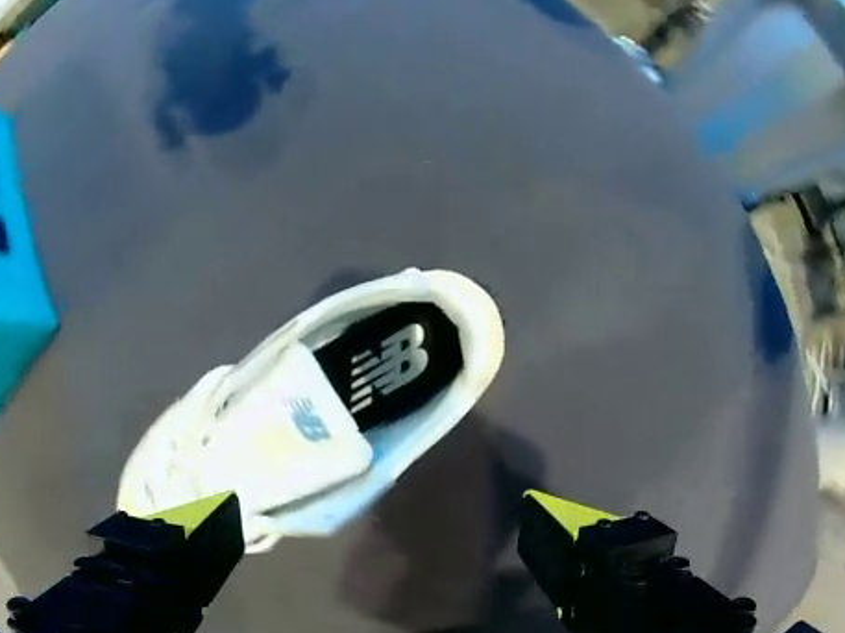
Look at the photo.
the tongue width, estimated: 5.6 cm
